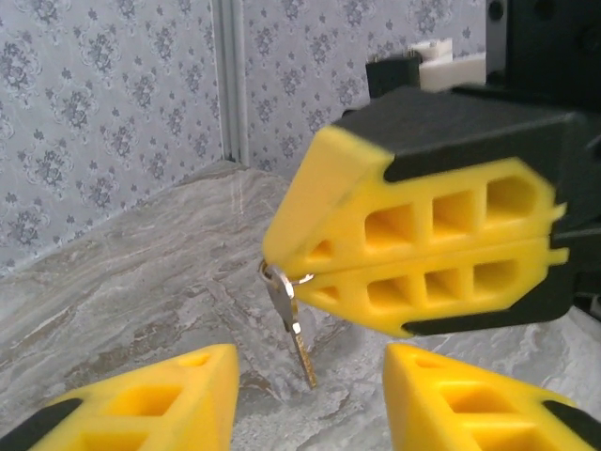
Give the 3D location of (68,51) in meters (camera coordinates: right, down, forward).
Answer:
(-0.300, -0.227, 0.474)

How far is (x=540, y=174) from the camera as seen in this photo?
7.7 cm

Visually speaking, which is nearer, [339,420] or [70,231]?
[339,420]

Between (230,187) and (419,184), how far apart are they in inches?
24.20

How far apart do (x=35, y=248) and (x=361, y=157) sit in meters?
0.566

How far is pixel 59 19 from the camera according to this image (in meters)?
0.455

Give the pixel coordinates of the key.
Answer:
(289, 315)

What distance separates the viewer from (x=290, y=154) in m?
0.763

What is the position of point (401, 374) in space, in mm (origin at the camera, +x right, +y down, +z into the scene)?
(21, 31, 76)

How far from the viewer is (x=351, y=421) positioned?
0.332 metres

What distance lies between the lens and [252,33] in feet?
2.228

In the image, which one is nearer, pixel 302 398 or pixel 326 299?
pixel 326 299

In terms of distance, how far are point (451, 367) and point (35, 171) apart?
0.564 m

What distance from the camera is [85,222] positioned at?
0.563 meters

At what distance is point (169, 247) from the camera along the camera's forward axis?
20.26 inches

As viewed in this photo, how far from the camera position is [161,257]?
1.628ft

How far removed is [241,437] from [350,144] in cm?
31.3

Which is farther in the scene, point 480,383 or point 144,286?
point 144,286
